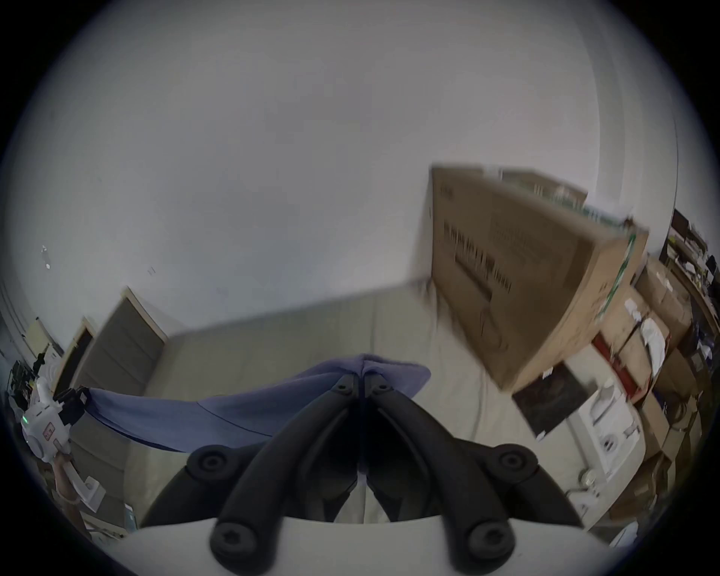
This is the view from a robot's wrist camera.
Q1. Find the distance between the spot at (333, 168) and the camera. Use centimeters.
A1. 60.4 cm

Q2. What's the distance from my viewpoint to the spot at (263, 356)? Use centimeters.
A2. 70.2 cm

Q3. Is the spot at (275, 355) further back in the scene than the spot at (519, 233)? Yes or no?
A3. yes

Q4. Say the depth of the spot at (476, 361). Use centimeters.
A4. 57.0 cm

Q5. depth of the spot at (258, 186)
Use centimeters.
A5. 59.1 cm

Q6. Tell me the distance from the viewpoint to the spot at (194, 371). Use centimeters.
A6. 66.3 cm

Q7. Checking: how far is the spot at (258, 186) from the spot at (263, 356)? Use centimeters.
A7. 58.8 cm

